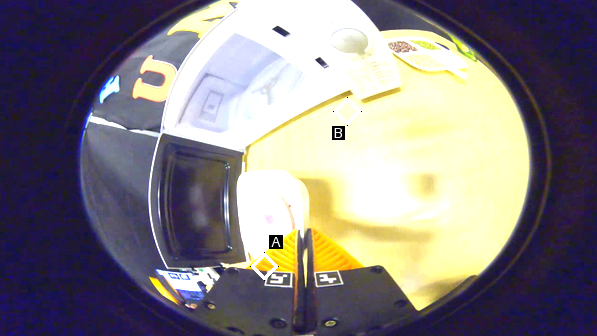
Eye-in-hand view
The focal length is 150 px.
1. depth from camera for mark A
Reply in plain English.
The camera depth at mark A is 3.0 inches.
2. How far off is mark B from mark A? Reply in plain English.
distance from mark A to mark B is roughly 9.9 inches
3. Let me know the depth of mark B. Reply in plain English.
The camera is separated from mark B by 8.8 inches.
